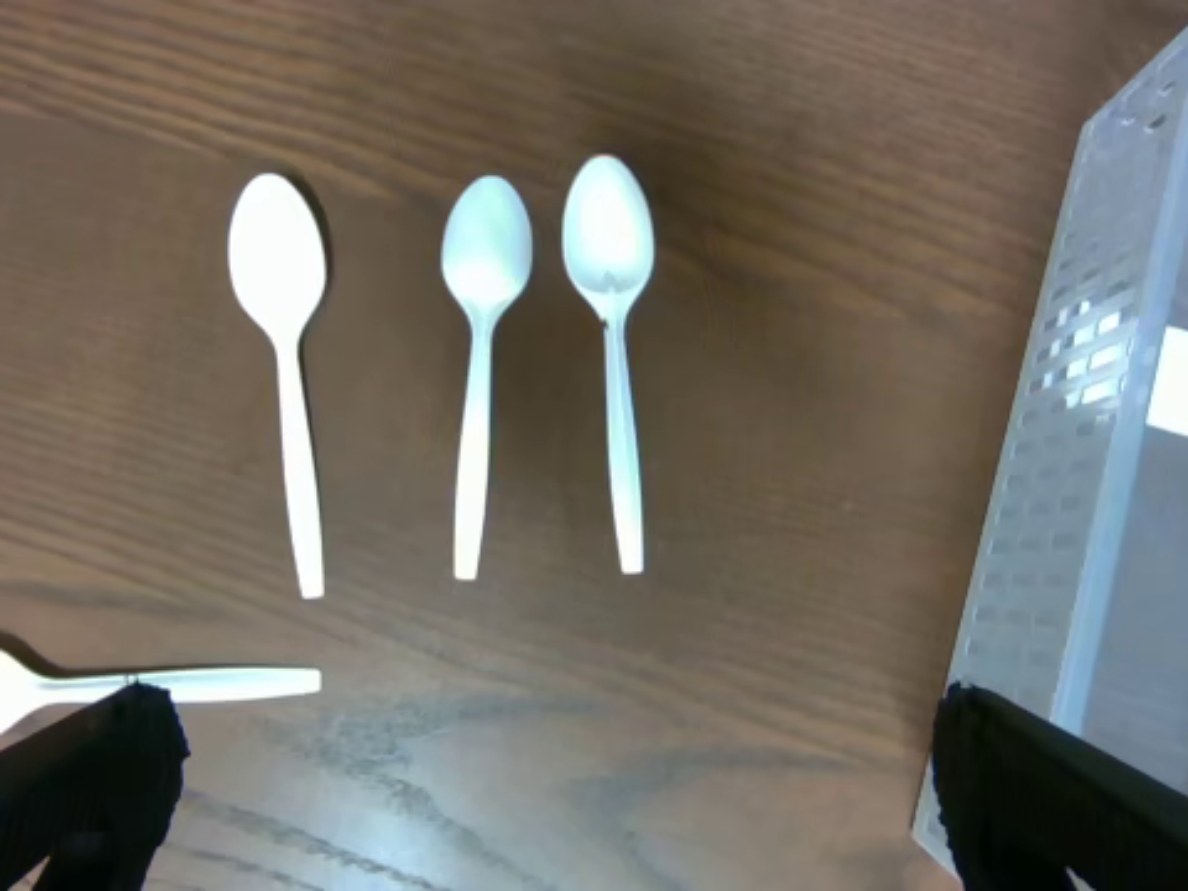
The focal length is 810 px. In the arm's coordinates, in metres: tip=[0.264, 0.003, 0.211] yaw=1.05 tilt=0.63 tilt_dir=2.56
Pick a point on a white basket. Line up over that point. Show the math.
White basket: pixel (1149, 602)
Going straight down, the gripper lands at: (514, 630)
Offset right in the image ≈ 0.259 m
Offset up in the image ≈ 0.013 m
Image right, in the arm's axes = (cos(yaw), sin(yaw)) = (cos(1.05), sin(1.05)) = (0.498, 0.867)
Image up, in the arm's axes = (-sin(yaw), cos(yaw)) = (-0.867, 0.498)
Move = offset right × image right + offset up × image up = 0.259 × (0.498, 0.867) + 0.013 × (-0.867, 0.498) = (0.118, 0.231) m
Target = tip + move = (0.264, 0.003) + (0.118, 0.231) = (0.382, 0.234) m
Distance to move = √(0.118² + 0.231²) = 0.259 m
Already lined up (within 0.02 m)? 0.259 ≥ 0.02, so no
